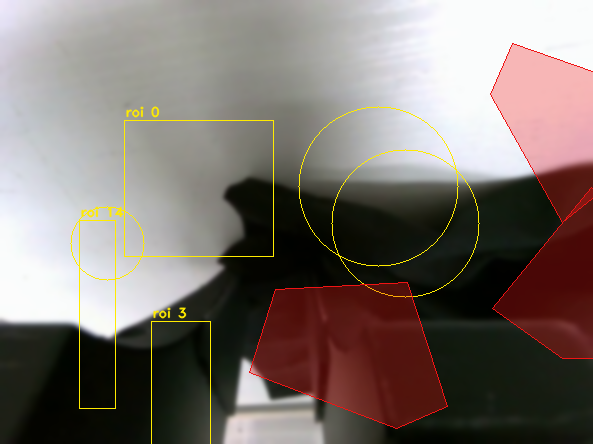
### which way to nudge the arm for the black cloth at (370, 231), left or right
right

